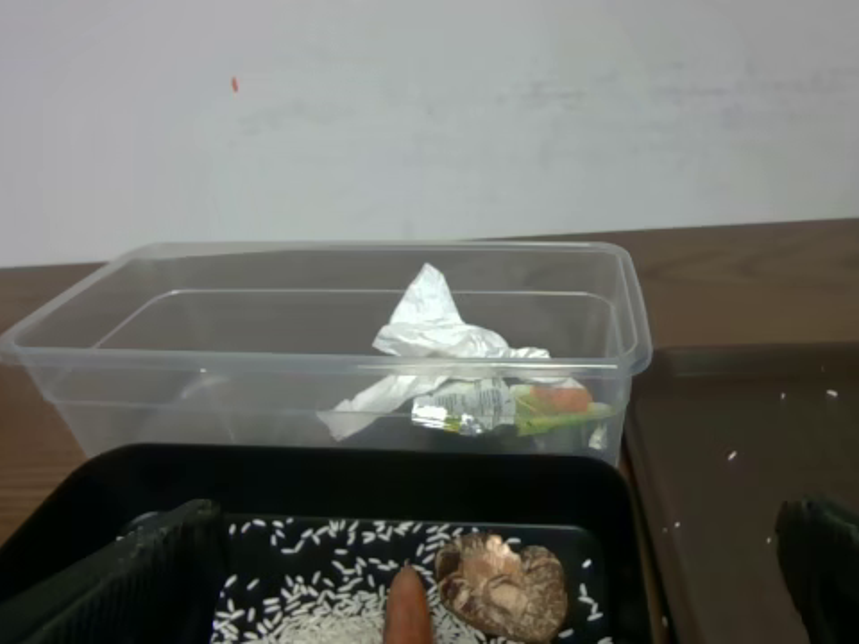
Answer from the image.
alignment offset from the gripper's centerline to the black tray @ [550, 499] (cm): right: 2.3; down: 13.4
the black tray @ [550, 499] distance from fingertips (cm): 20.2
